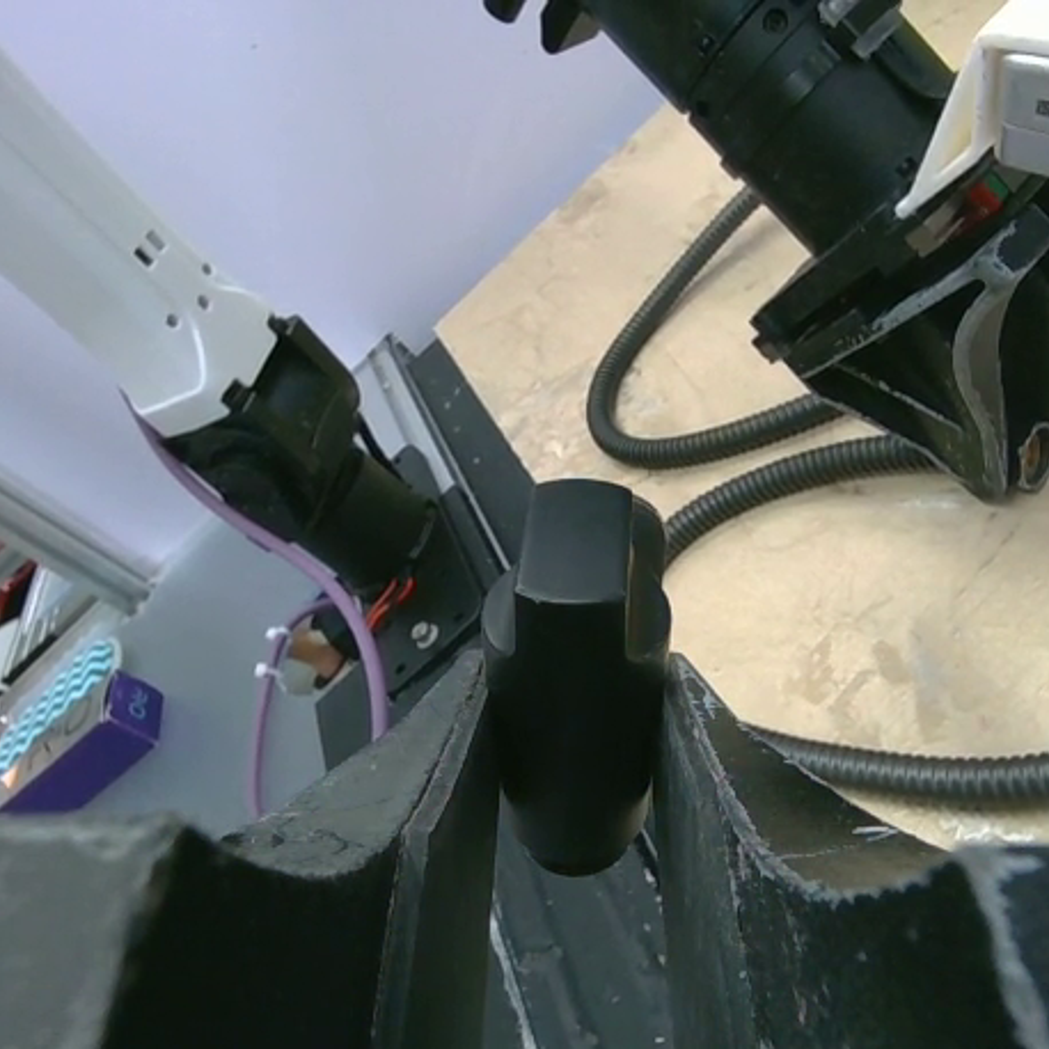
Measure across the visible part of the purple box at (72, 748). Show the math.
Actual size ≈ 5.0 cm
Edges: (54, 727), (105, 786)
Size in pixels = sqrt((105 - 54)^2 + (786 - 727)^2) = 78 px
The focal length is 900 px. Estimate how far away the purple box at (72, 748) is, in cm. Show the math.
Depth = focal length * actual size / size in pixels = 900 * 5.0 / 78 = 57.7 cm
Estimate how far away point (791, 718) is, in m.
0.310
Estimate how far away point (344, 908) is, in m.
0.049
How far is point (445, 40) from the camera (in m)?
0.644
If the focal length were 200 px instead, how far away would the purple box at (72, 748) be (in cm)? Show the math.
Depth = focal length * actual size / size in pixels = 200 * 5.0 / 78 = 12.8 cm
